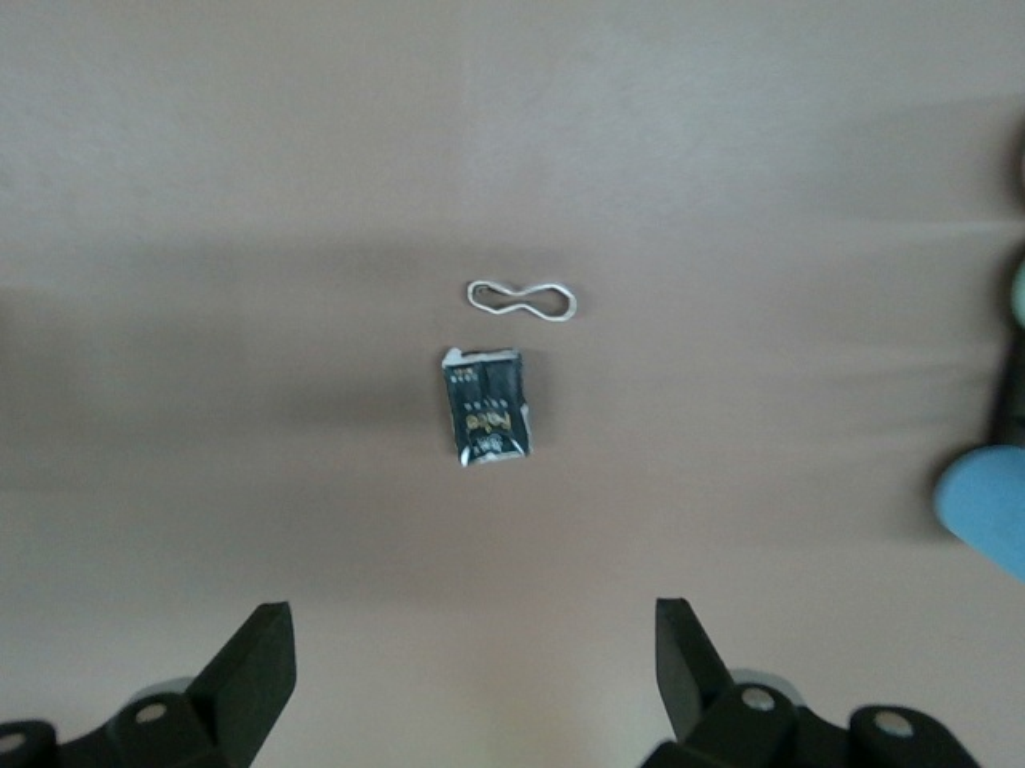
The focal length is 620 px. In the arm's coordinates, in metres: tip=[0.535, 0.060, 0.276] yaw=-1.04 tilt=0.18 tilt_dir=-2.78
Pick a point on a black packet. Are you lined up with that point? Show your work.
Black packet: at (482, 380)
Going straight down, the gripper lands at: (507, 364)
Gap right in the image ≈ -0.016 m
Gap up in the image ≈ -0.010 m
Image right, in the arm's axes = (cos(yaw), sin(yaw)) = (cos(-1.04), sin(-1.04)) = (0.506, -0.862)
Image up, in the arm's axes = (-sin(yaw), cos(yaw)) = (0.862, 0.506)
Move = gap right * image right + gap up * image up = -0.016 * (0.506, -0.862) + (-0.010) * (0.862, 0.506) = (-0.017, 0.009) m
Target = tip + move = (0.535, 0.060) + (-0.017, 0.009) = (0.518, 0.069) m
Distance to move = sqrt((-0.017)^2 + 0.009^2) = 0.019 m
Lined up (within 0.02 m)? 0.019 < 0.02, so yes
